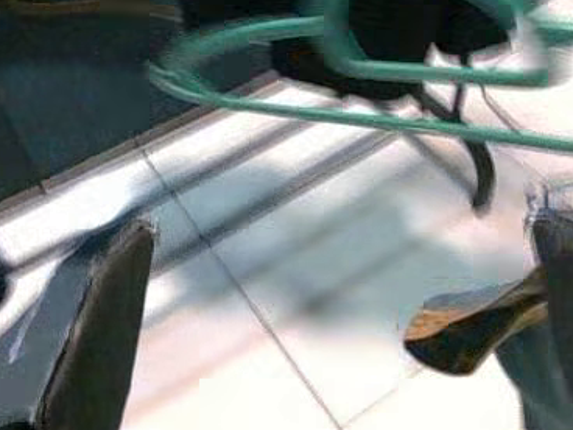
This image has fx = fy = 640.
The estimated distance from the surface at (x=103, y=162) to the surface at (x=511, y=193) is 70.7 cm.
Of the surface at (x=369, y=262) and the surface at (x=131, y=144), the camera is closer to the surface at (x=369, y=262).
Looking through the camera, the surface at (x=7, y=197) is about 110.1 cm away.
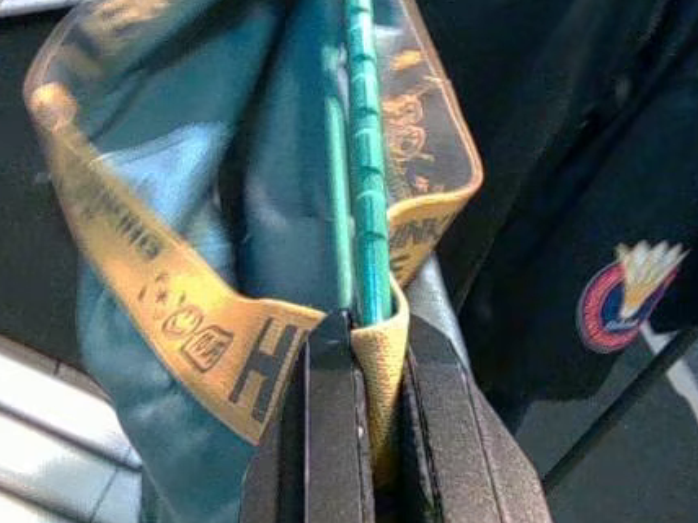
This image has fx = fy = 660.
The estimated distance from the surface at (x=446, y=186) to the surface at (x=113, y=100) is 8.9 cm.
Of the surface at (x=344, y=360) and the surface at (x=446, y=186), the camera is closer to the surface at (x=344, y=360).
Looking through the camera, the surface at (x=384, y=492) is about 7.8 cm away.
